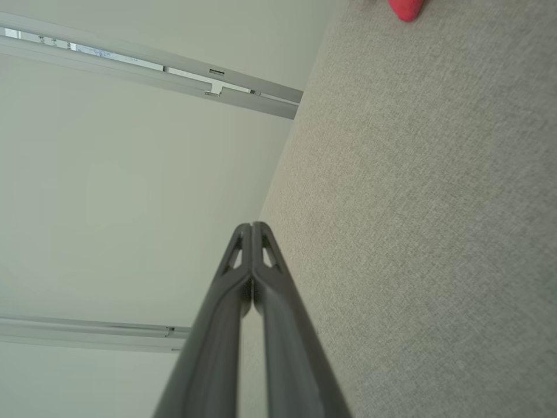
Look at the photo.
closest to lens, pixel (296, 51) or pixel (548, 35) = Pixel (548, 35)
3D distance between pixel (296, 51) and pixel (141, 97) = 38.9 centimeters
camera range to pixel (116, 267) = 92.7 centimeters
pixel (141, 97) depth value = 66.3 centimeters
pixel (205, 256) depth estimate = 98.3 centimeters
estimated 3D distance, pixel (401, 369) to pixel (116, 267) = 97.9 centimeters
